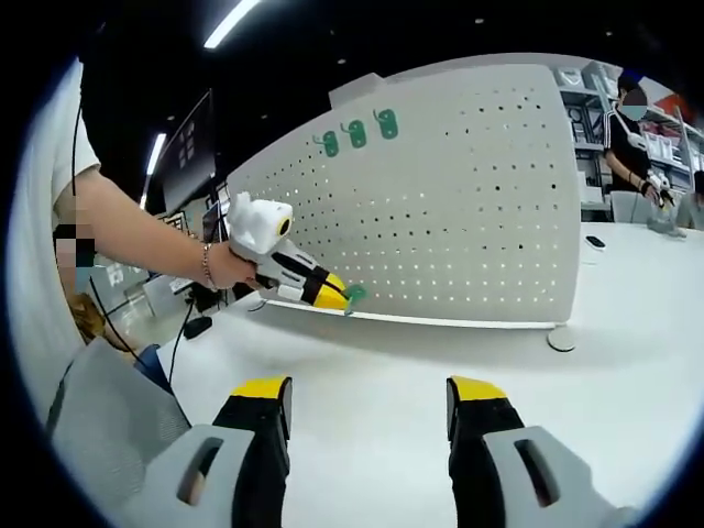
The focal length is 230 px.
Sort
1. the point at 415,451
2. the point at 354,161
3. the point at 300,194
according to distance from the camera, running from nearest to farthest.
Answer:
the point at 415,451, the point at 354,161, the point at 300,194

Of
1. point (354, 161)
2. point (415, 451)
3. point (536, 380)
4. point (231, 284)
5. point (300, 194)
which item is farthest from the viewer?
point (300, 194)

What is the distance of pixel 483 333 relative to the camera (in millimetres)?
309

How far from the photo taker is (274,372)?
0.32 metres

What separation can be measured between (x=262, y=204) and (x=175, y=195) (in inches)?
36.66

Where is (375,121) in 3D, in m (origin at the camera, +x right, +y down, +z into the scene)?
(0.015, -0.214, 0.285)

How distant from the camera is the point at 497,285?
0.953 ft

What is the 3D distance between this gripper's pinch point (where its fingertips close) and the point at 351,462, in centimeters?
13.7

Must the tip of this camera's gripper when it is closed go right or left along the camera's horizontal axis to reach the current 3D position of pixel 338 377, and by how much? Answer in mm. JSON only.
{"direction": "left", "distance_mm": 49}

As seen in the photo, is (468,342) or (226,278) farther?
(468,342)

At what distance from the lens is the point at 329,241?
0.41m

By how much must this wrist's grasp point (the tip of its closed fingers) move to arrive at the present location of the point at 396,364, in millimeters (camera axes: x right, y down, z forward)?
(31, 73, 170)

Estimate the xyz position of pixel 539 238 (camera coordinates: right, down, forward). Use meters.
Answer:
(0.224, -0.041, 0.237)

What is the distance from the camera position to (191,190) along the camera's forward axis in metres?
0.68

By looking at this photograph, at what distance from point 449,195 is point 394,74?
10.241ft

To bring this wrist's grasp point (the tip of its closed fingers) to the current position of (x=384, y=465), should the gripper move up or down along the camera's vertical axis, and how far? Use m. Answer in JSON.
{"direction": "down", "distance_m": 0.125}

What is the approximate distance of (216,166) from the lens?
1.937 feet

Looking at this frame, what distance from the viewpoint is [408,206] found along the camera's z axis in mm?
315

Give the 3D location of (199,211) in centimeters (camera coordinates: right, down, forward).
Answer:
(-360.9, -127.6, 401.6)

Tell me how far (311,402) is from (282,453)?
21.8 centimetres

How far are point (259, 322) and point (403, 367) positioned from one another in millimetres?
371

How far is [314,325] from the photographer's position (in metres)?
0.45

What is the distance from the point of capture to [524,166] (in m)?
0.21

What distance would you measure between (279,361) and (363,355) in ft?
0.47

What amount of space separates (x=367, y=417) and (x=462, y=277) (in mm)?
225

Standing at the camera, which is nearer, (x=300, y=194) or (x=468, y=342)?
(x=468, y=342)

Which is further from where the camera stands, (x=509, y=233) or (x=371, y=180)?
(x=371, y=180)
